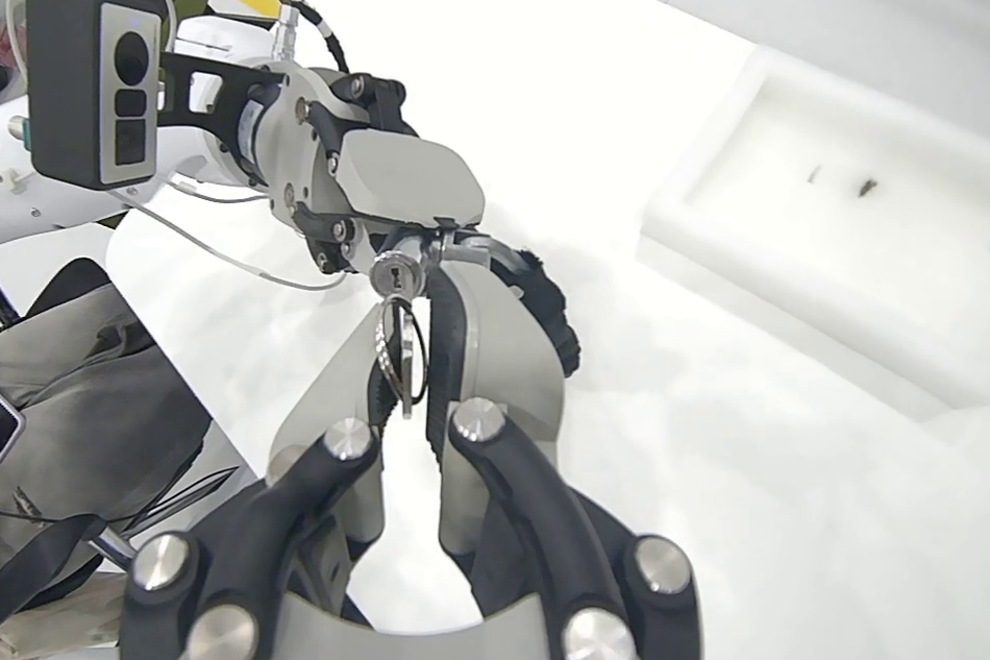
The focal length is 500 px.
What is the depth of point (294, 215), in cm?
22.6
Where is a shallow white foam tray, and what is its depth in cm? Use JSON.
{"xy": [895, 231], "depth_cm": 34.8}
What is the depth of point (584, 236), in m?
0.44
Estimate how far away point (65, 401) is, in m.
0.66
